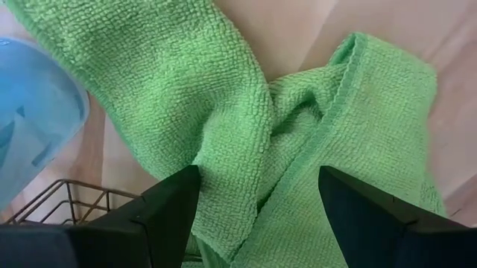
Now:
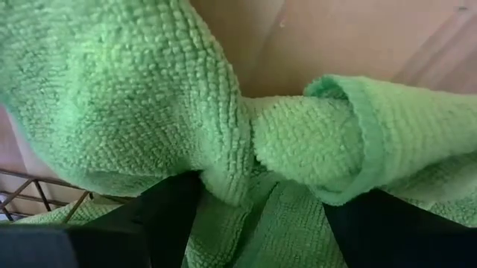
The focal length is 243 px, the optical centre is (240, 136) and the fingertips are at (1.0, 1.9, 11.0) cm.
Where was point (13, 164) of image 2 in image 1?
[96, 179]
